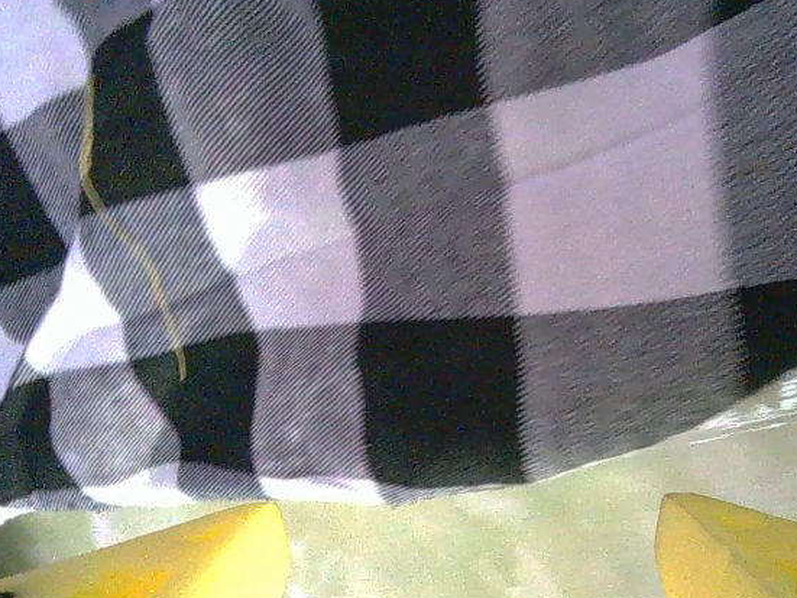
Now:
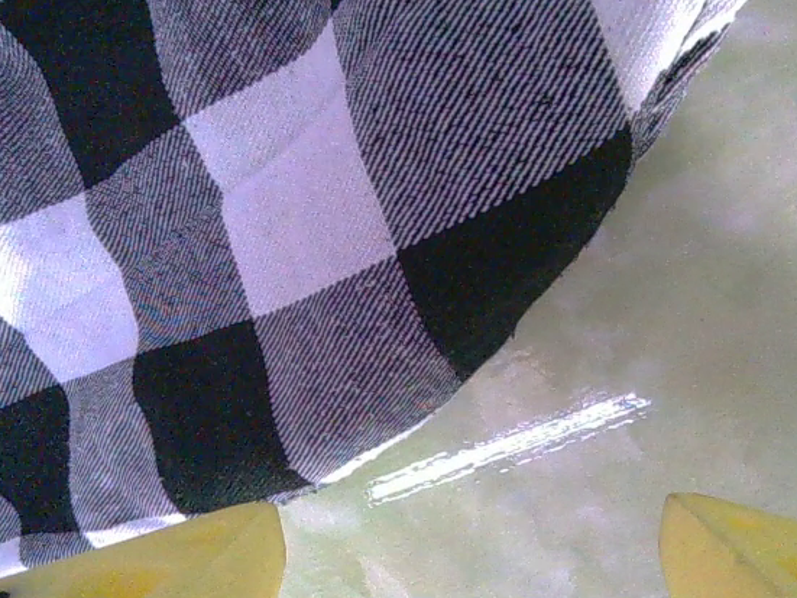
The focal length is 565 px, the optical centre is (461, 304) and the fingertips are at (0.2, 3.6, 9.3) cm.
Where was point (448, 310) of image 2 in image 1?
[776, 355]
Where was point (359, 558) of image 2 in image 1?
[518, 549]
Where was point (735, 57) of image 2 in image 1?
out of view
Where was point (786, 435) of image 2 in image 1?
out of view
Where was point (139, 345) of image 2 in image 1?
[363, 313]
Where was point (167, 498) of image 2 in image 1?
[364, 465]
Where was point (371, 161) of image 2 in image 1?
[726, 191]
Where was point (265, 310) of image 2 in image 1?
[536, 311]
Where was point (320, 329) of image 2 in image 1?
[604, 344]
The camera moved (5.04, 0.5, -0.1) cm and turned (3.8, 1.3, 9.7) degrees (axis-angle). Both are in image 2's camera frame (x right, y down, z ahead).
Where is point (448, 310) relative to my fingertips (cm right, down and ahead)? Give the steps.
Match in image 1: (776, 355)
Lens distortion: small
With the camera's turn undone = (776, 355) rotated by (-3.8, -1.3, -9.7) degrees = (768, 339)
Parallax in x = 768 − 448 = 320 px
Pixels from centre = 768 − 461 = 307 px
Depth = (focal length × move right − pixels from centre × move ahead) ÷ parallax = (565 × 5.04 − 307 × (-0.1)) ÷ 320 = (2847.6 − (-30.7)) ÷ 320 = 2878.3 ÷ 320 = 9.0 cm
Right of the camera = (x − centre x) × depth ÷ focal length = (448 − 461) × 9.0 ÷ 565 = -0.2 cm
Down from the camera = (y − centre y) × depth ÷ focal length = (310 − 304) × 9.0 ÷ 565 = 0.1 cm
From the fingertips = (right, down, depth) − fingertips = (-0.2, 0.1, 9.0) − (0.2, 3.6, 9.3) = (-0.4, -3.5, -0.3) cm
If I closed now, would that point be between the fingertips? no
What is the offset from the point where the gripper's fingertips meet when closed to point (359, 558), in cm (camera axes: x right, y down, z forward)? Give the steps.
Match in image 1: (518, 549)
Lens distortion: small
With the camera's turn undone = (518, 549) rotated by (-3.8, -1.3, -9.7) degrees = (551, 581)
Parallax in x = 551 − 359 = 192 px
Pixels from centre = 551 − 461 = 90 px
Depth = (focal length × move right − pixels from centre × move ahead) ÷ parallax = (565 × 5.04 − 90 × (-0.1)) ÷ 192 = (2847.6 − (-9)) ÷ 192 = 2856.6 ÷ 192 = 14.9 cm
Right of the camera = (x − centre x) × depth ÷ focal length = (359 − 461) × 14.9 ÷ 565 = -2.7 cm
Down from the camera = (y − centre y) × depth ÷ focal length = (558 − 304) × 14.9 ÷ 565 = 6.7 cm
From the fingertips = (right, down, depth) − fingertips = (-2.7, 6.7, 14.9) − (0.2, 3.6, 9.3) = (-2.9, 3.1, 5.6) cm
If I closed now, would that point be between the fingertips? no
